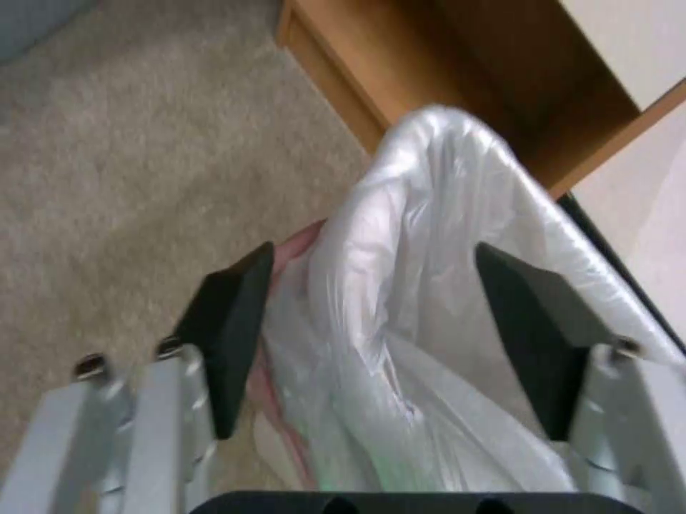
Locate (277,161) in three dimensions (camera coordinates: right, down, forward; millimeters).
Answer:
(-87, -94, 460)

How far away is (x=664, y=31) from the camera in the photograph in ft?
0.970

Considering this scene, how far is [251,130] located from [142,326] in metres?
0.226

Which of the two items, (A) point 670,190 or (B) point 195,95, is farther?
(A) point 670,190

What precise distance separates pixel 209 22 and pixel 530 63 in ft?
1.794

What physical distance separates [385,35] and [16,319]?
1.751 feet

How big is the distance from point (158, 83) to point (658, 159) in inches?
31.75

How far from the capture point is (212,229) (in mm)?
395

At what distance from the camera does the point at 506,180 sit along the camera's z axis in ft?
0.656

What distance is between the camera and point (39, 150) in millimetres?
338

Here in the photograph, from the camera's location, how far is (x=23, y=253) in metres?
0.307

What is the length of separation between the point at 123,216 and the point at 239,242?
0.117m

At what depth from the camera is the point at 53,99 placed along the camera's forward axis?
359mm

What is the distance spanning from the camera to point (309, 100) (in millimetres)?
520

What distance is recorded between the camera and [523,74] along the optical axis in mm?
644

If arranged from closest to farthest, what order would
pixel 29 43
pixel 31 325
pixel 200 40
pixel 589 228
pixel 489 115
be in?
pixel 31 325, pixel 29 43, pixel 200 40, pixel 489 115, pixel 589 228

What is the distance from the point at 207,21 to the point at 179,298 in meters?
0.303

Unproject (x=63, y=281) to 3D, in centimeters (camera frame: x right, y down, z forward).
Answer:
(-25.8, 1.7, 31.8)

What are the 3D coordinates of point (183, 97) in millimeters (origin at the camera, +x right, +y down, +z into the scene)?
(-198, -148, 429)

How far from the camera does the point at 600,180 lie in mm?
680

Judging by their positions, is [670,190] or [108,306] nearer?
[108,306]

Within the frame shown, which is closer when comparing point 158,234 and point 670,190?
point 158,234

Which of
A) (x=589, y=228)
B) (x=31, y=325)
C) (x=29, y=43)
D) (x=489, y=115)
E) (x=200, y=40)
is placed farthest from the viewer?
(x=589, y=228)
